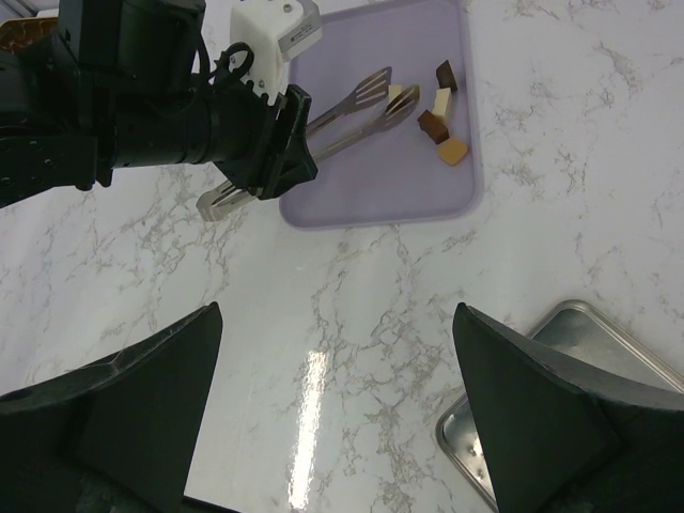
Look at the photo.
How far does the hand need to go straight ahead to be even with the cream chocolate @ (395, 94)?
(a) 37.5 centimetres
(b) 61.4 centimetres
(a) 37.5 centimetres
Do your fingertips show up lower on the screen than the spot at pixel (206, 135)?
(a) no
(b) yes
(b) yes
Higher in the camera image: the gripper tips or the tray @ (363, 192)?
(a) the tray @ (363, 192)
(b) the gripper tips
(a) the tray @ (363, 192)
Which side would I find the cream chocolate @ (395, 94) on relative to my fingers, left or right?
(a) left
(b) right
(b) right
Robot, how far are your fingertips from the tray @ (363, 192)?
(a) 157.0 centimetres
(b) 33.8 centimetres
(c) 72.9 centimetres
(b) 33.8 centimetres
